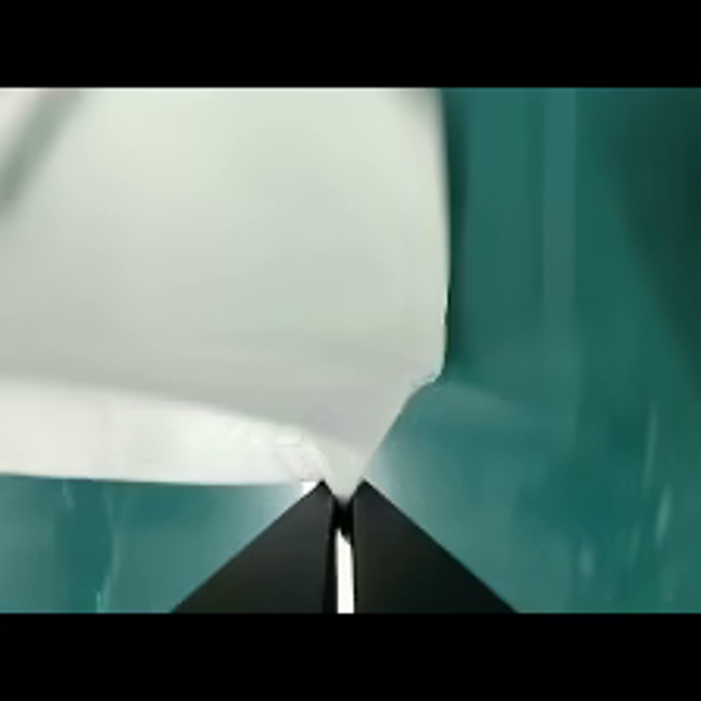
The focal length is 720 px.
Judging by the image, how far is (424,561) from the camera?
0.12 metres

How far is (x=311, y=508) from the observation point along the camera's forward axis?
14.6cm

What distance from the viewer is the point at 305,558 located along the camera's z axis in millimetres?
123

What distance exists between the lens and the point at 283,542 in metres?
0.13

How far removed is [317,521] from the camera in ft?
0.46

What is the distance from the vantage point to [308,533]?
0.13m
